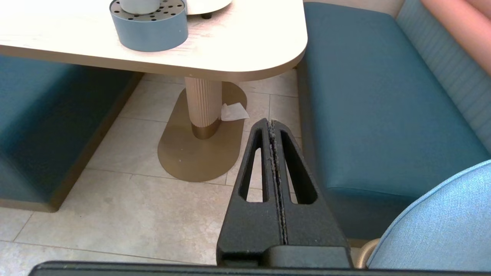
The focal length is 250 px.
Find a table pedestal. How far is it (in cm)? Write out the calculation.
Position in the image: (200, 140)
Endpoints: (167, 124), (241, 137)
Size in the image = sqrt((241 - 167)^2 + (137 - 124)^2) = 75 px
Physical size: about 38.1 cm
Depth = focal length * physical size / size in the image = 250 * 38.1 / 75 = 127.0 cm
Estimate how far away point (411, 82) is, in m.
0.886
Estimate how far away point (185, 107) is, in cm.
132.3
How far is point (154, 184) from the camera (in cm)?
102.5
